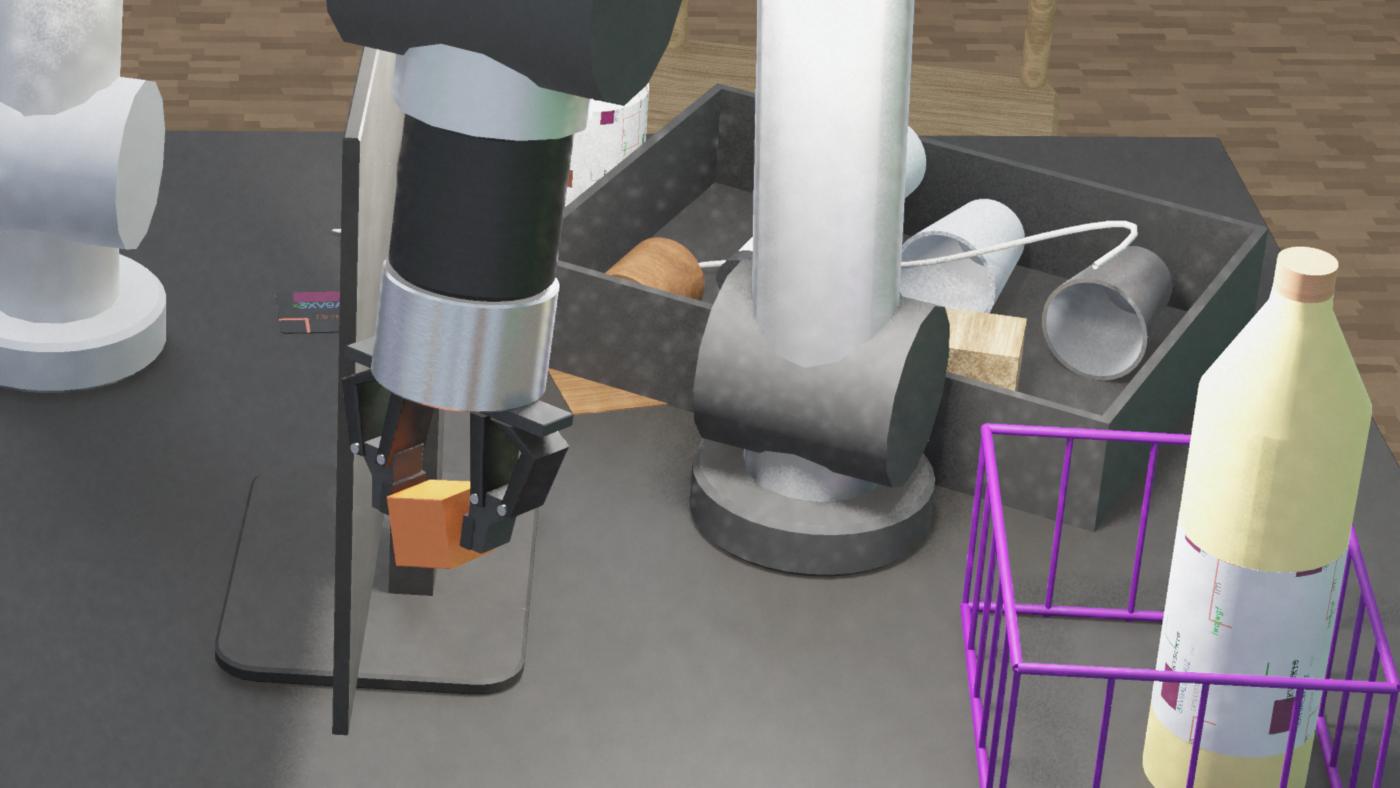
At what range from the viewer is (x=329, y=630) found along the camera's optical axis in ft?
6.616

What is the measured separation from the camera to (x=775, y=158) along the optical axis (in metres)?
2.003

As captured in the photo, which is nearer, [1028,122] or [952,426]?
[952,426]

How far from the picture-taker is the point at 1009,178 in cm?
244.3

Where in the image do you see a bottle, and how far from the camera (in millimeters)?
[1261, 537], 1849 millimeters

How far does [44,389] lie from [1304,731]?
806 mm

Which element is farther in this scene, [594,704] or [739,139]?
[739,139]

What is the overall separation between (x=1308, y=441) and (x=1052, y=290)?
63.0 centimetres

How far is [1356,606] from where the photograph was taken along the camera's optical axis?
2125mm

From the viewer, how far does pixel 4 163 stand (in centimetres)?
218.5

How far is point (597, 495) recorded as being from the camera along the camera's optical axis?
2.179 metres

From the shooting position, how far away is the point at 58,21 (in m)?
2.165

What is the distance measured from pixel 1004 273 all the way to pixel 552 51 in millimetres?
942

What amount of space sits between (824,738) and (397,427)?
1.528ft

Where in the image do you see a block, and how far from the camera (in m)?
(430, 524), 1.587 m

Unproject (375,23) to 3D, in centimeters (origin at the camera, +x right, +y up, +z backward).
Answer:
(-13.3, 15.2, -149.2)

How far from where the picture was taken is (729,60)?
3.814 m

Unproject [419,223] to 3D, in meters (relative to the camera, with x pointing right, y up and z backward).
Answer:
(-0.117, 0.071, -1.525)
